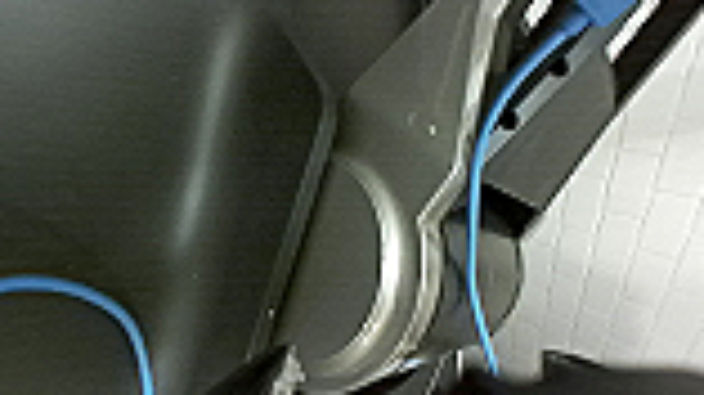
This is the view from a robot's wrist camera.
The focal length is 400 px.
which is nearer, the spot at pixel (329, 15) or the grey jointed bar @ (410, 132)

grey jointed bar @ (410, 132)

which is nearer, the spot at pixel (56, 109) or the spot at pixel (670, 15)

spot at pixel (56, 109)

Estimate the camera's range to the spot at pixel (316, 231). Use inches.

7.5

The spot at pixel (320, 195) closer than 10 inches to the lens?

yes

